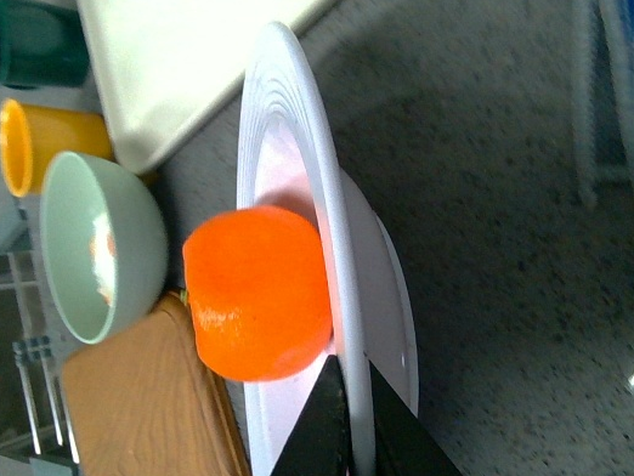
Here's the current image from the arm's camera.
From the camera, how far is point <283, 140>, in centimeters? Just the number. 18.3
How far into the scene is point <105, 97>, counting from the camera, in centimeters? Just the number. 36.6
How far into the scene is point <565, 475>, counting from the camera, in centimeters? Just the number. 16.5
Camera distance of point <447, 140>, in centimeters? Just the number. 18.8
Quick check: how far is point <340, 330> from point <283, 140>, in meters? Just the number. 0.114
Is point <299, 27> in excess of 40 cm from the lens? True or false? False
